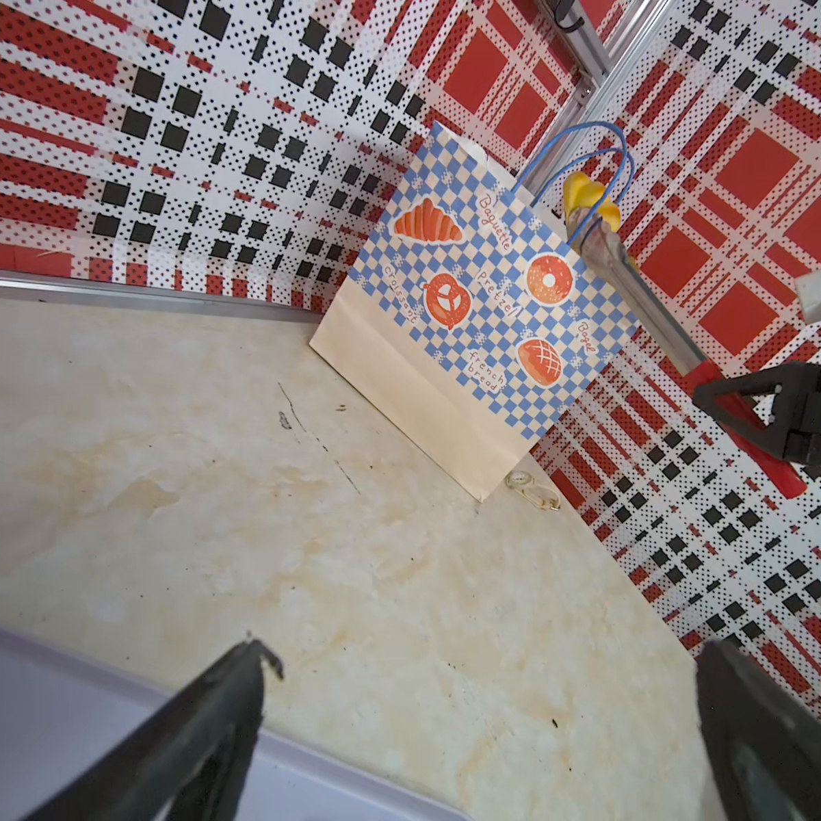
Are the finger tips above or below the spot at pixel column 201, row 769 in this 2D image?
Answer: The finger tips appear above the spot at pixel column 201, row 769 in the 2D image.
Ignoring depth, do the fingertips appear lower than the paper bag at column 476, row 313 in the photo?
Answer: Yes.
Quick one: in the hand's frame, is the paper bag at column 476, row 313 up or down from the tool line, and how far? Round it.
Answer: The gripper should go 4 cm down.
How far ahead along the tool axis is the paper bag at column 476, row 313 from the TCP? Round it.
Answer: Estimated 40 cm.
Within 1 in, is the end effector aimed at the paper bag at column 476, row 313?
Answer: No.
